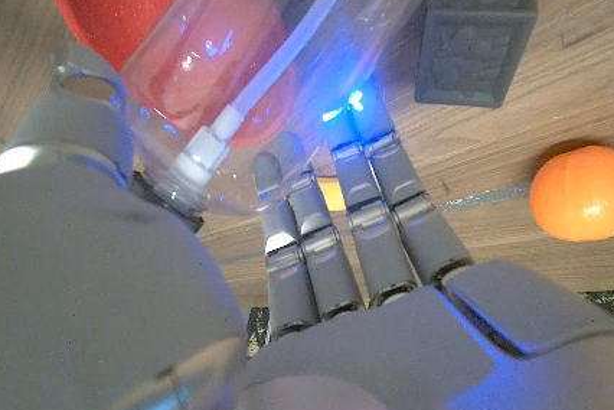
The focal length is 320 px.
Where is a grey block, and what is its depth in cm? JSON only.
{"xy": [482, 12], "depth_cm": 16.4}
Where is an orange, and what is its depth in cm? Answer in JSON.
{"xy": [588, 192], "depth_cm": 24.6}
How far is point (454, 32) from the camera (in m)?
0.175
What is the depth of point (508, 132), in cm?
28.1
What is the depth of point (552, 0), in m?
0.198
